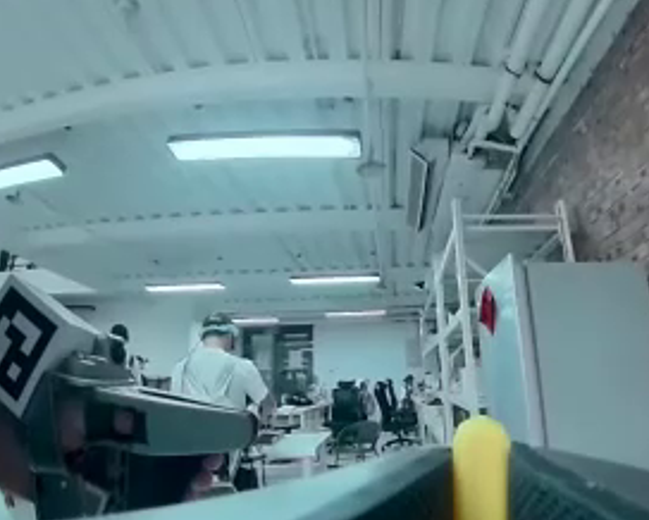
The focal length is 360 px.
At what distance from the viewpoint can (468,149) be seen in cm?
216.1

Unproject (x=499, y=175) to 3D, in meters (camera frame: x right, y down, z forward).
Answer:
(1.225, -0.643, 2.368)

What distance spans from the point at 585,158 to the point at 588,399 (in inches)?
49.42

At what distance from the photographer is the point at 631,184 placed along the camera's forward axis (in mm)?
1080

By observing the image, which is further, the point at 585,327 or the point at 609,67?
the point at 609,67

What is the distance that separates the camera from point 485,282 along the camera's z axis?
1.278 meters

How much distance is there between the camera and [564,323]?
93.0 cm

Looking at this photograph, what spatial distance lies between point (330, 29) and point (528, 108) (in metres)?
1.175

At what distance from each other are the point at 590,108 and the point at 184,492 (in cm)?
201.1

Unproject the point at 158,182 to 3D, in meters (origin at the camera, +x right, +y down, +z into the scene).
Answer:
(-1.571, -0.706, 3.537)

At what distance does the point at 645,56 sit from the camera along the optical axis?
3.029ft

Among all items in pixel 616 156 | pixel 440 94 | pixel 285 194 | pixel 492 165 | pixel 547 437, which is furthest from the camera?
pixel 285 194

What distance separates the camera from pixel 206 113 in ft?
8.670

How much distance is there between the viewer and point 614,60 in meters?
1.139

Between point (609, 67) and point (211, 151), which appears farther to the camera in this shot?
point (211, 151)

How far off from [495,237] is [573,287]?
31.01 inches

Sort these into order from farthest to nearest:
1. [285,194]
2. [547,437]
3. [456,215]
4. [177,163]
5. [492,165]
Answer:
[285,194] → [177,163] → [492,165] → [456,215] → [547,437]

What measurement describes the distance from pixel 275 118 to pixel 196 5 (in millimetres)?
955

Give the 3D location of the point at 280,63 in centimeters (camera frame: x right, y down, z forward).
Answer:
(-31.5, -113.0, 208.9)

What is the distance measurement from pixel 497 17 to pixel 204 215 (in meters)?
3.410

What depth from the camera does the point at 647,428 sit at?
2.493 feet

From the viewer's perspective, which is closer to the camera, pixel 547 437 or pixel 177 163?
pixel 547 437

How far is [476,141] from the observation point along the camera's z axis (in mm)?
2048
